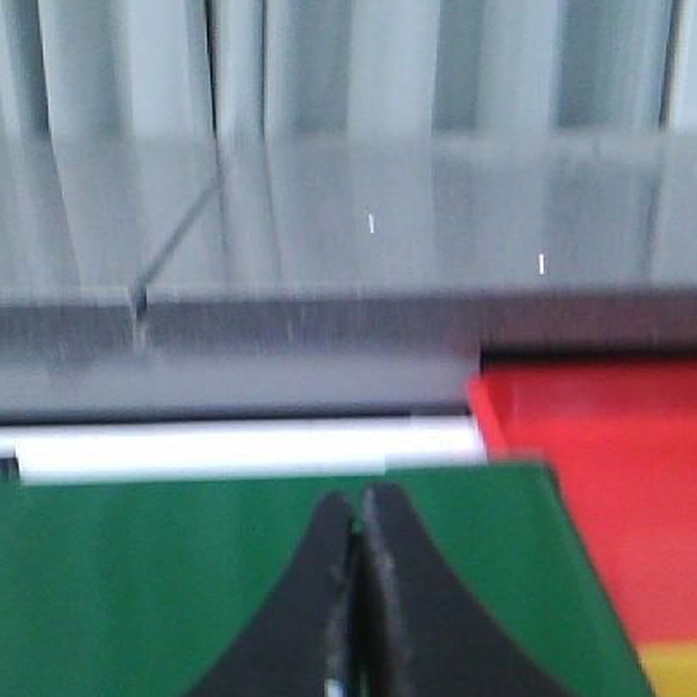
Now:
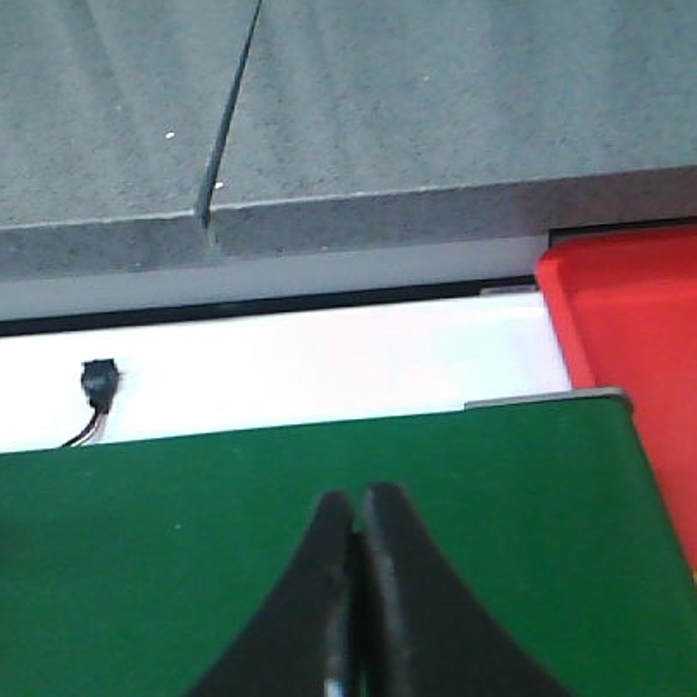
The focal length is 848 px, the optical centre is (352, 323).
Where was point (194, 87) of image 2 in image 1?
[147, 220]
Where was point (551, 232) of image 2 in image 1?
[482, 355]
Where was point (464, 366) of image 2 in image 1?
hidden
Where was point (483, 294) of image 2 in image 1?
[414, 416]
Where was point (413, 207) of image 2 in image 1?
[349, 315]
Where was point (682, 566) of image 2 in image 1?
[615, 618]
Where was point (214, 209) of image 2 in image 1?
[151, 302]
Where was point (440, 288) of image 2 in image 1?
[372, 413]
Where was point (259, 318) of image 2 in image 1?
[181, 429]
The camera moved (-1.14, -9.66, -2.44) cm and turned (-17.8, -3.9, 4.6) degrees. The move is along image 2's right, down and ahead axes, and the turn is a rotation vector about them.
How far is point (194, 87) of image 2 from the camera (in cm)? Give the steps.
Same point in image 1: (147, 220)
Lens distortion: small
Corrected for the turn = (147, 220) rotated by (17.8, 3.9, -4.6) degrees = (173, -47)
Shift in y = -47 - 87 = -134 px
Pixels from centre = -47 - 323 = -370 px
Depth = (focal length * move down - pixels from centre * move ahead) / shift = (848 * (-9.66) - (-370) * (-2.44)) / (-134) = (-8191.68 - 902.8) / (-134) = -9094.48 / (-134) = 67.9 cm
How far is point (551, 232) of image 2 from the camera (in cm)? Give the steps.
Same point in image 1: (482, 355)
Lens distortion: small
Corrected for the turn = (482, 355) rotated by (17.8, 3.9, -4.6) degrees = (540, 71)
Shift in y = 71 - 232 = -161 px
Pixels from centre = 71 - 323 = -252 px
Depth = (focal length * move down - pixels from centre * move ahead) / shift = (848 * (-9.66) - (-252) * (-2.44)) / (-161) = (-8191.68 - 614.88) / (-161) = -8806.56 / (-161) = 54.7 cm
